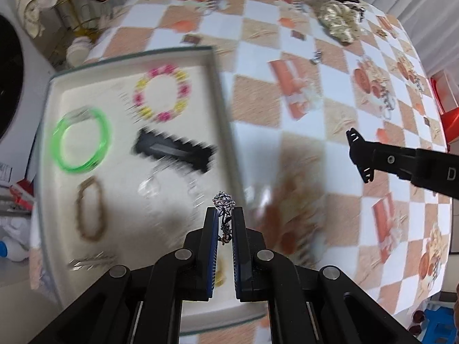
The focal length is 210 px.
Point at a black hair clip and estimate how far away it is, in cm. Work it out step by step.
Location: (155, 145)
Edges: (137, 139), (210, 160)
Apparent span = sqrt((210 - 137)^2 + (160 - 139)^2) = 76 px
Real span: about 7.7 cm
Depth = focal length * real span / apparent span = 210 * 7.7 / 76 = 21.3 cm
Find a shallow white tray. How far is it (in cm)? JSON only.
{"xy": [98, 85], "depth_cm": 21.7}
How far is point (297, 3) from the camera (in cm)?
32.7
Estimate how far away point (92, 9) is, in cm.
68.8
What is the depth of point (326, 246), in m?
0.21
